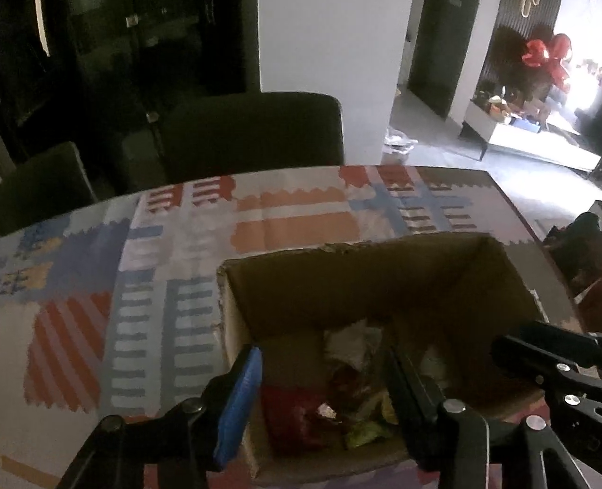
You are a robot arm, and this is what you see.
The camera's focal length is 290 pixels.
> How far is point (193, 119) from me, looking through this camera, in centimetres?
About 52.2 centimetres.
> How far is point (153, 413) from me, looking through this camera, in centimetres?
About 25.4 centimetres.
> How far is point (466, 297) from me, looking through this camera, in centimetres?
About 26.4 centimetres.
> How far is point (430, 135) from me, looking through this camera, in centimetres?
About 216.4 centimetres.
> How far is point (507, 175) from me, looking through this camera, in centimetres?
About 183.1 centimetres.
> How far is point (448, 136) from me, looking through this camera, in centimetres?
About 218.8 centimetres.
